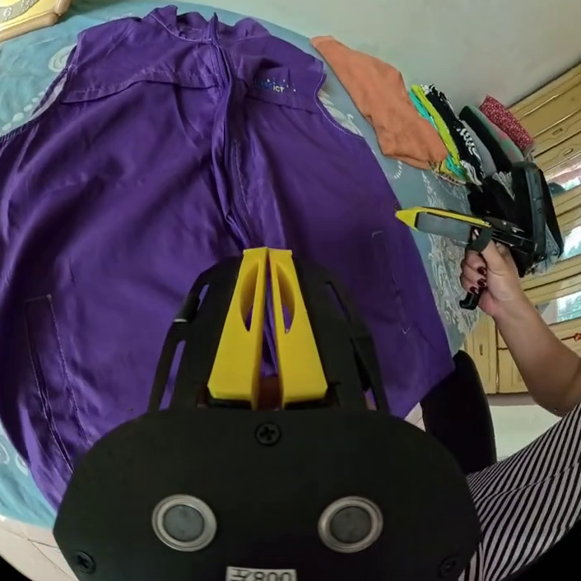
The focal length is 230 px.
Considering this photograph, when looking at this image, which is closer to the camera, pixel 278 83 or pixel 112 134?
pixel 112 134

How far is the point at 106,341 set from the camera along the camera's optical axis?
0.561ft

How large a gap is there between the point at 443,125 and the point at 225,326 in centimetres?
99.6

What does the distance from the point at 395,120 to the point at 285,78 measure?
0.312 metres

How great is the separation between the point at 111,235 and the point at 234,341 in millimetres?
199

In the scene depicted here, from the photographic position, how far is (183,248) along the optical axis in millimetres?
220

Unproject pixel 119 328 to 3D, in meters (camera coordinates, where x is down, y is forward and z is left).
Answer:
(0.041, 0.179, 0.158)

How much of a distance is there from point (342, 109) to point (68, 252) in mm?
620

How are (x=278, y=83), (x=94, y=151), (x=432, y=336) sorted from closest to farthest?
(x=94, y=151), (x=278, y=83), (x=432, y=336)

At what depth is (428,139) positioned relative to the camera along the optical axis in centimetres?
53.9

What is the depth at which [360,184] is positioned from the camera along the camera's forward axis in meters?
0.394

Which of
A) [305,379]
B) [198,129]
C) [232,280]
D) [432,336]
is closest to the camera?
[305,379]

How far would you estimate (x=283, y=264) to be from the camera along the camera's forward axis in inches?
4.42

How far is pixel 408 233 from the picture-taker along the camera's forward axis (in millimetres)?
428

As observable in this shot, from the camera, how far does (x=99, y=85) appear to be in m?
0.168

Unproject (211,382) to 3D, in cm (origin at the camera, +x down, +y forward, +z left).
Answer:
(2.9, 6.6, 2.4)

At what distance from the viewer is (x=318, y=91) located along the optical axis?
39.5 cm

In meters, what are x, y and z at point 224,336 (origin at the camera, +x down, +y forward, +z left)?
(0.017, 0.079, 0.023)

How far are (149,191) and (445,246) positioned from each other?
0.728 metres

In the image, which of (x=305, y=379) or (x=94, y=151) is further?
(x=94, y=151)

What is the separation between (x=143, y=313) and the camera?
193mm

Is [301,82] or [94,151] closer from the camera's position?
[94,151]

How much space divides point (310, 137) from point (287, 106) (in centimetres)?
8.1
